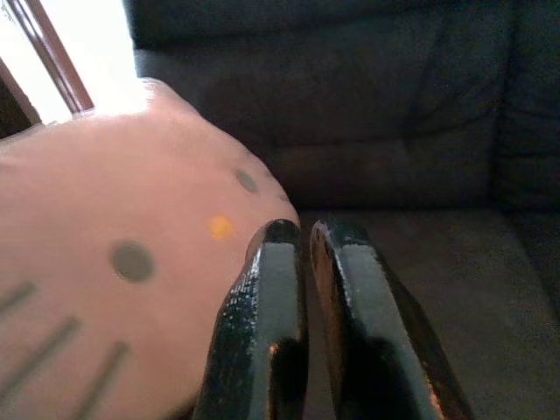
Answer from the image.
Question: Which is the more distant of the point at (52, 23) and the point at (481, 378)? Answer in a sentence.
Answer: Comparing the point at (481, 378) and the point at (52, 23), the more distant object is the point at (52, 23).

Question: What's the distance to the point at (8, 223) from the camera position? Answer in a sentence.
Answer: From where the picture was taken, the point at (8, 223) is about 0.247 meters away.

Question: How far is the point at (451, 375) from where the picture was taken? Use a full sentence.
Answer: The distance from the camera to the point at (451, 375) comes out to 0.057 meters.

Question: What's the depth of the point at (251, 199) in this frame? Answer in a sentence.
Answer: Looking through the camera, the point at (251, 199) is about 0.404 meters away.

Question: Estimate the camera's range to the point at (381, 32). Answer in a sentence.
Answer: From the lens, the point at (381, 32) is about 0.527 meters away.

Question: How far does the point at (128, 40) lie from the point of view of this shot? Answer in a sentence.
Answer: The point at (128, 40) has a depth from the camera of 0.649 meters.

